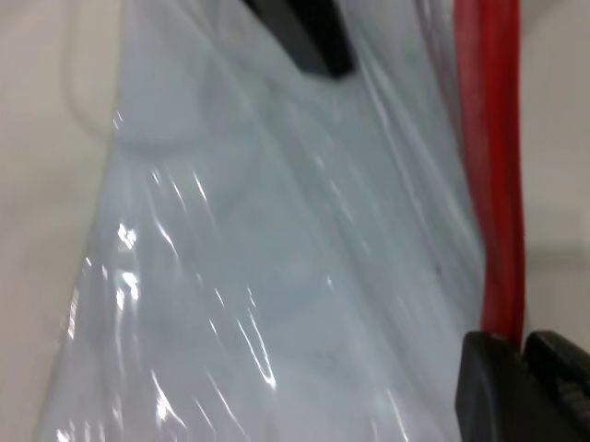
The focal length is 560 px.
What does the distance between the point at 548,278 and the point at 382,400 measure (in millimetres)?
78

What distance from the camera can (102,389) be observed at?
0.260 metres

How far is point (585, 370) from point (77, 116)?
0.808 ft

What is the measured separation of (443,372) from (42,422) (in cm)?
18.5

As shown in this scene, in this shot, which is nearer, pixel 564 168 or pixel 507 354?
pixel 507 354

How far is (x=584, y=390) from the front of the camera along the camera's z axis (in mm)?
100

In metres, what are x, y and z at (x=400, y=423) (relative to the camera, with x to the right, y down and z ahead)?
(0.043, 0.077, 0.221)

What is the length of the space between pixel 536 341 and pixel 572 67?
136mm

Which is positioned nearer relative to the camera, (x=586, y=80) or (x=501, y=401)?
(x=501, y=401)

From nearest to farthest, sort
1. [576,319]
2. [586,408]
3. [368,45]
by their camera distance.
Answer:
[586,408] → [576,319] → [368,45]

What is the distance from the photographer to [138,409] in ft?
0.832

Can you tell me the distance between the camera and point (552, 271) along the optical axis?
8.17 inches

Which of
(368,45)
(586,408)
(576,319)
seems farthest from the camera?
(368,45)

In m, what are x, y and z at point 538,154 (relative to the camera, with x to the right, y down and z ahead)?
(0.093, -0.027, 0.212)

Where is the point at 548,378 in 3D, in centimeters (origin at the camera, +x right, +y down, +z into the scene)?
(4.8, 2.9, 10.6)

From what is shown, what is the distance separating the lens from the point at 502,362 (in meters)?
0.111

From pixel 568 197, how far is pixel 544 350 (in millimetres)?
112

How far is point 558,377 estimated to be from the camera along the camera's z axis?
105 millimetres

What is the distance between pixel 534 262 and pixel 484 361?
0.349 ft

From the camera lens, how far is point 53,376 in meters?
0.267

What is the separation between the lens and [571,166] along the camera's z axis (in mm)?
208

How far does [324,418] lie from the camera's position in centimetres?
22.9

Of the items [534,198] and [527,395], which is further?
[534,198]
